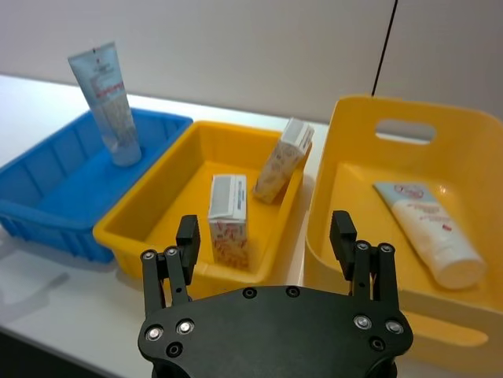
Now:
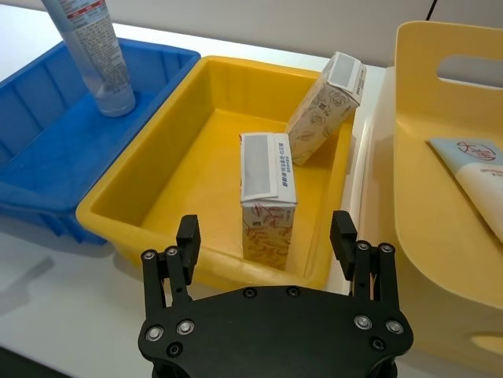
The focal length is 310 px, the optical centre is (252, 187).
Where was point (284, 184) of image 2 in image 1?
[239, 207]
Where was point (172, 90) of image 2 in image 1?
[169, 146]
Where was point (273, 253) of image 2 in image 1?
[237, 264]
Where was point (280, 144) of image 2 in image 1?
[240, 182]
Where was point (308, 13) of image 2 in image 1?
[279, 88]
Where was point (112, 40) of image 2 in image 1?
[127, 110]
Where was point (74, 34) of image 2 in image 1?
[99, 107]
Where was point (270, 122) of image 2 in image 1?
[247, 170]
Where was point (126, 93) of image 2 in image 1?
[134, 148]
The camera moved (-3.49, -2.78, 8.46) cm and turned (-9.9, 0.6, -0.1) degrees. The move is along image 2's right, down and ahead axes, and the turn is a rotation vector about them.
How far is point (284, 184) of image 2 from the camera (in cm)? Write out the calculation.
Same point in image 1: (239, 207)
Lens distortion: small
Corrected for the turn = (239, 207) rotated by (9.9, -0.6, 0.1) degrees = (236, 153)
Shift in x = 236 - 284 = -48 px
Pixels from centre = 236 - 252 = -16 px
Depth = (focal length × move right - pixels from centre × move ahead) / shift = (310 × (-3.49) - (-16) × 8.46) / (-48) = (-1081.9 - (-135.36)) / (-48) = -946.54 / (-48) = 19.7 cm
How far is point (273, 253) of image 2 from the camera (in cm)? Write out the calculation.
Same point in image 1: (237, 264)
Lens distortion: small
Corrected for the turn = (237, 264) rotated by (9.9, -0.6, 0.1) degrees = (234, 209)
Shift in y = 209 - 253 = -44 px
Pixels from centre = 209 - 187 = 22 px
Depth = (focal length × move down - pixels from centre × move ahead) / shift = (310 × (-2.78) - 22 × 8.46) / (-44) = (-861.8 - 186.12) / (-44) = -1047.92 / (-44) = 23.8 cm
